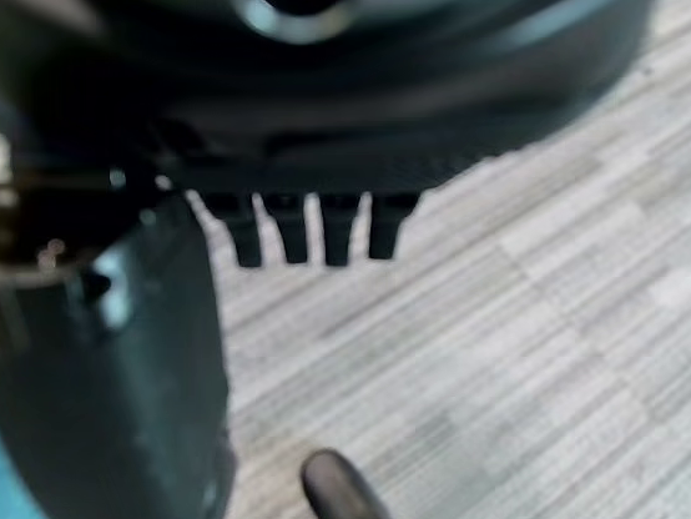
**What's the depth of point (x=140, y=495) in this frame (mm)? No need to be exact.**
85 mm or so.

**Work out whether point (x=221, y=164) or point (x=392, y=241) is the more distant one.**
point (x=392, y=241)

**Report the depth value at point (x=110, y=300). Answer in mm. No need to be exact.**
62 mm.

**Tell me: point (x=107, y=263) or point (x=262, y=438), which is nearer the camera?**
Point (x=107, y=263) is nearer.

**Has point (x=601, y=337) got more than 300 mm of space between it and the camera? (yes/no)**
yes

